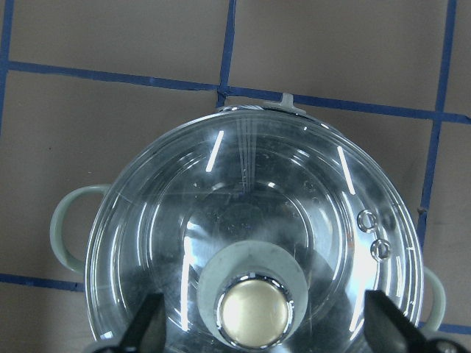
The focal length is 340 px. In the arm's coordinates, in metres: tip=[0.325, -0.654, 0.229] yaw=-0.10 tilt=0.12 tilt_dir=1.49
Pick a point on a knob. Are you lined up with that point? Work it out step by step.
Knob: pixel (254, 312)
Spot straight below the gripper: (259, 284)
Offset right in the image ≈ -0.003 m
Offset up in the image ≈ -0.015 m
Image right, in the arm's axes = (cos(yaw), sin(yaw)) = (cos(-0.10), sin(-0.10)) = (0.995, -0.100)
Image up, in the arm's axes = (-sin(yaw), cos(yaw)) = (0.100, 0.995)
Move = offset right × image right + offset up × image up = -0.003 × (0.995, -0.100) + (-0.015) × (0.100, 0.995) = (-0.004, -0.015) m
Target = tip + move = (0.325, -0.654) + (-0.004, -0.015) = (0.321, -0.669) m
Distance to move = √((-0.004)² + (-0.015)²) = 0.016 m
Lined up (within 0.02 m)? 0.016 < 0.02, so yes
